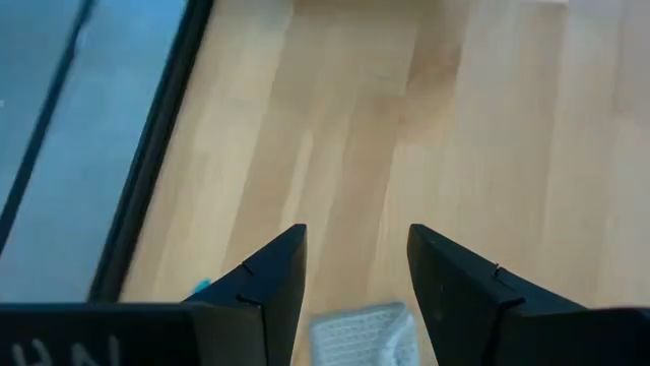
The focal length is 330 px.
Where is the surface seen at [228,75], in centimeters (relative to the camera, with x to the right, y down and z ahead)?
(-11.2, -12.4, 36.8)

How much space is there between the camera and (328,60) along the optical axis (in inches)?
13.96

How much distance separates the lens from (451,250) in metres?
0.084

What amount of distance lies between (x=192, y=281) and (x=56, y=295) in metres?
0.145

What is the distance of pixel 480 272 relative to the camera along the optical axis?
7.1 centimetres

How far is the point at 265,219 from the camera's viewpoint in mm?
328

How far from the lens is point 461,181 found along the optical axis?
0.309 meters

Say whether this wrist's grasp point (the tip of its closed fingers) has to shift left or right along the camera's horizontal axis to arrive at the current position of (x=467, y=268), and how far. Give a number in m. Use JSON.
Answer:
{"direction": "right", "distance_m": 0.021}

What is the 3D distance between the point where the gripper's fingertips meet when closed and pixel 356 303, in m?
0.210

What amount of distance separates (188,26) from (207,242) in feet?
0.801

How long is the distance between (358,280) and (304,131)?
0.515 feet

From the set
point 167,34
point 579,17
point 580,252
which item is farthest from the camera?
point 167,34

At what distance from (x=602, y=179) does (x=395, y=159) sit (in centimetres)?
18.4

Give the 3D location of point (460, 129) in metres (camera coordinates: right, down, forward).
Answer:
(0.129, -0.055, 0.319)

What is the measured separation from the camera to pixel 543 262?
0.285 meters

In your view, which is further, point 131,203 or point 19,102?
point 19,102

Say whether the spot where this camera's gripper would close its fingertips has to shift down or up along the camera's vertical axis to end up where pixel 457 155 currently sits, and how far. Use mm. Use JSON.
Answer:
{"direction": "up", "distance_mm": 49}

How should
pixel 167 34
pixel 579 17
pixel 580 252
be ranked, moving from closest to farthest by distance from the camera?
1. pixel 580 252
2. pixel 579 17
3. pixel 167 34

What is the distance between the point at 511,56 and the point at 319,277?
0.289m

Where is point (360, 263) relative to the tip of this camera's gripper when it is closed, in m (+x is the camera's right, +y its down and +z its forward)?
(0.020, 0.053, 0.197)

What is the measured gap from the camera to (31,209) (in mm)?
360

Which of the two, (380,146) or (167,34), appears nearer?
(380,146)

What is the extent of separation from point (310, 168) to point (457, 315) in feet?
0.878

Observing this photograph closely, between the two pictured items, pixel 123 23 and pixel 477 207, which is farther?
pixel 123 23

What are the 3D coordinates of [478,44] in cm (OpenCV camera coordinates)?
(15.5, -14.6, 33.5)

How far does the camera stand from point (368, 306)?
0.974 feet

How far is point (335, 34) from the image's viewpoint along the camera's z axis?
36.0cm
